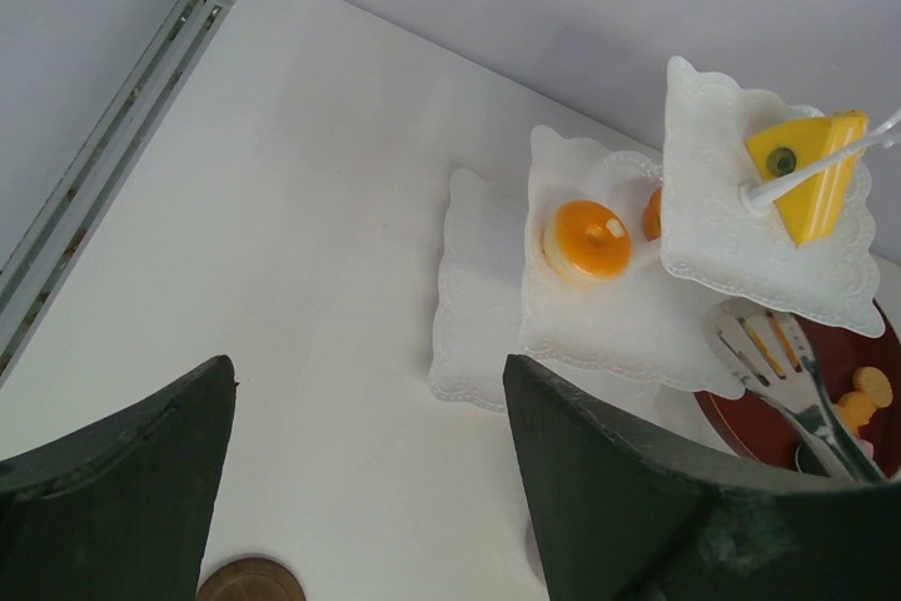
[request] If the aim is to nudge the yellow pastry located at <787, 147> so it ends up nearer the orange pastry located at <585, 237>, should the gripper contact the yellow pastry located at <787, 147> on its right or left side from the camera's perspective?
a: right
b: left
[reply] a
[request] Which sideways error, right or left from the camera's view, does the yellow pastry located at <787, 147> have when the gripper is the reference?
a: right
b: left
[reply] a
